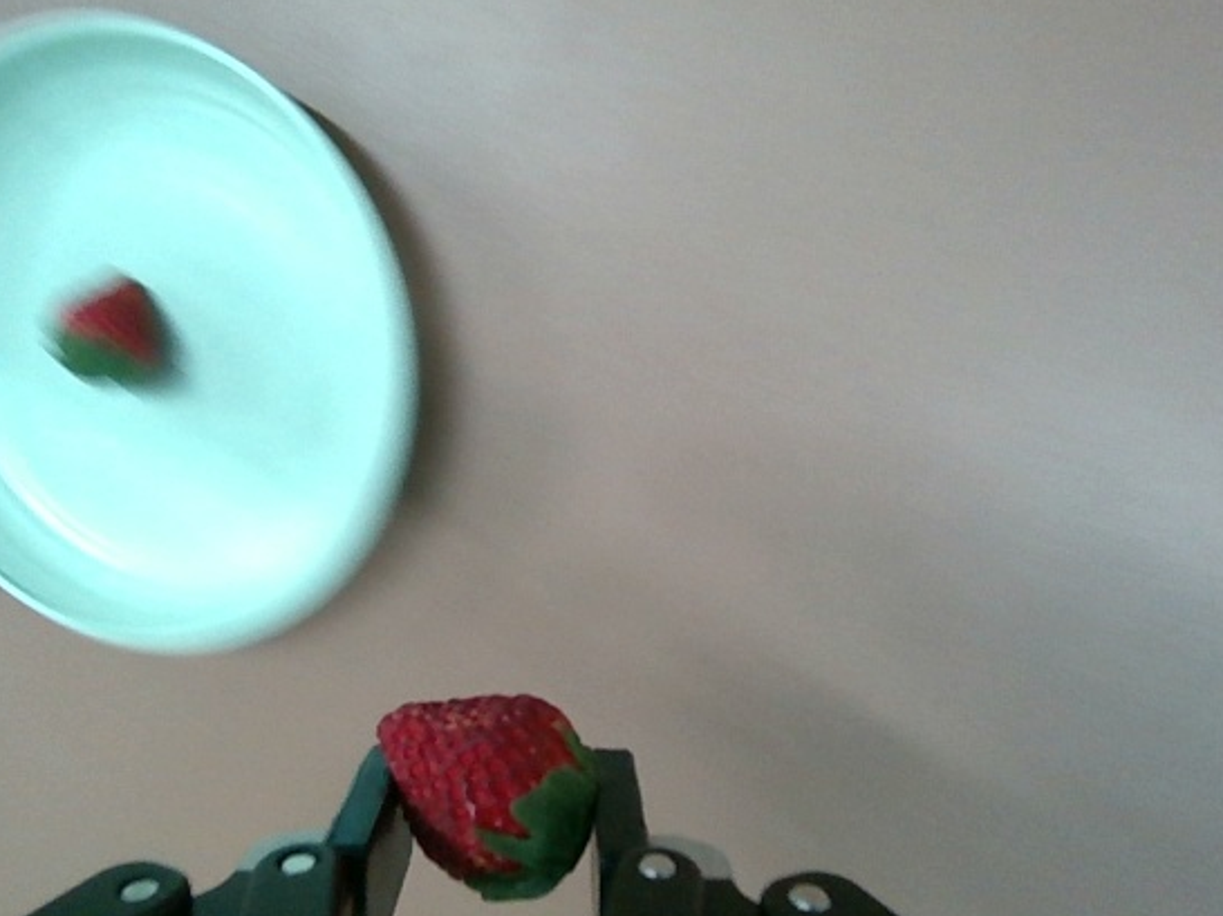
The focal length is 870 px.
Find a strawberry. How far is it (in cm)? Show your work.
Pixel: (482, 782)
Edges: (481, 698), (500, 899)
Apparent size = sqrt((500 - 481)^2 + (899 - 698)^2) = 202 px
Real size: about 3.0 cm
Distance from the camera = focal length * real size / apparent size = 870 * 3.0 / 202 = 12.9 cm
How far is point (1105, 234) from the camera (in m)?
0.24
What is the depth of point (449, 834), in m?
0.13
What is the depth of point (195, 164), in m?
0.28
